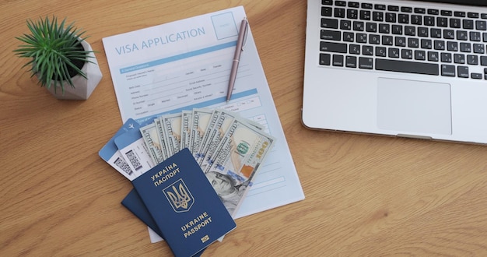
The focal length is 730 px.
narrower than 9 cm, the visa application form? Answer: No
i need the depth for the white ceramic pot Answer: Approximately 100.0 cm
Width of the hundred dollar bill at (x=238, y=162) please. Answer: Approximately 6.3 cm
How long is the ballpoint pen from one end to the other? Answer: Approximately 12.4 cm
real length of the visa application form? Answer: Approximately 33.7 cm
